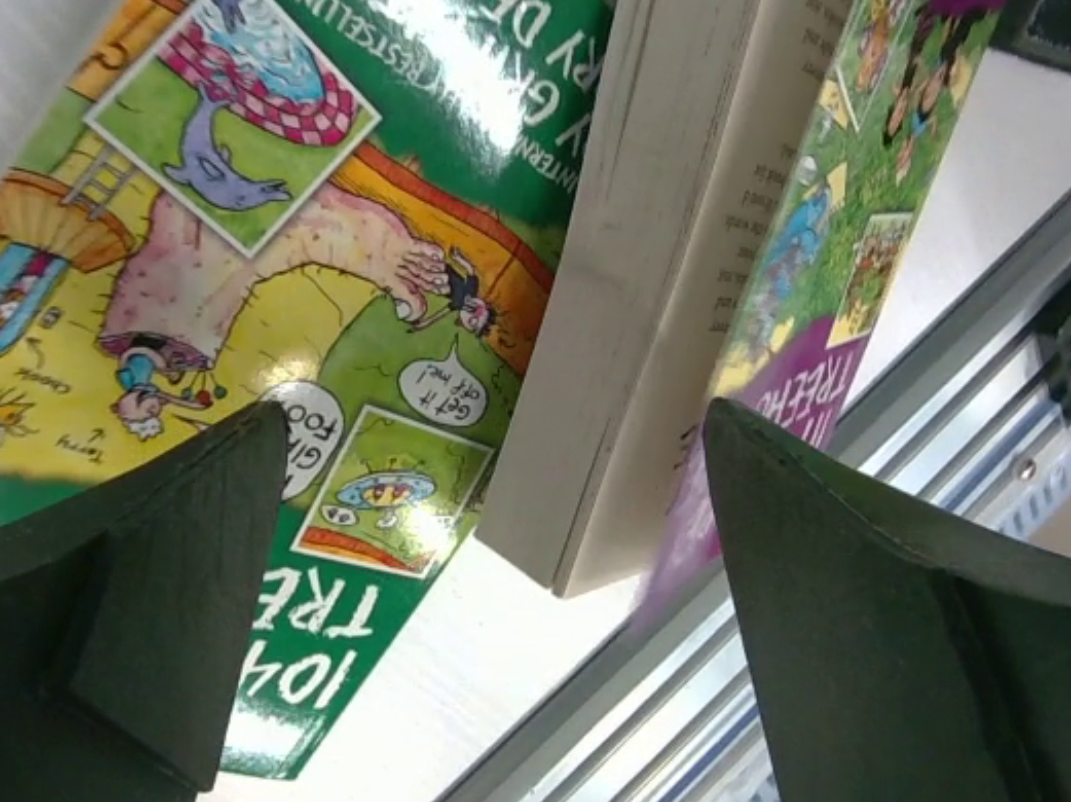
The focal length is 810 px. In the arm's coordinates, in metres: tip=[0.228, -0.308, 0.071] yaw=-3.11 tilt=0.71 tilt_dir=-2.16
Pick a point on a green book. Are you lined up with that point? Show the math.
Green book: pixel (292, 194)
Where the gripper would land, going straight down: (420, 360)
Gap right in the picture ≈ -0.026 m
Gap up in the picture ≈ 0.040 m
Picture right, in the arm's axes = (cos(yaw), sin(yaw)) = (cos(-3.11), sin(-3.11)) = (-1.000, -0.032)
Picture up, in the arm's axes = (-sin(yaw), cos(yaw)) = (0.032, -1.000)
Move = gap right × picture right + gap up × picture up = -0.026 × (-1.000, -0.032) + 0.040 × (0.032, -1.000) = (0.027, -0.039) m
Target = tip + move = (0.228, -0.308) + (0.027, -0.039) = (0.255, -0.347) m
Distance to move = √(0.027² + (-0.039)²) = 0.047 m
Lined up (within 0.02 m)? 0.047 ≥ 0.02, so no
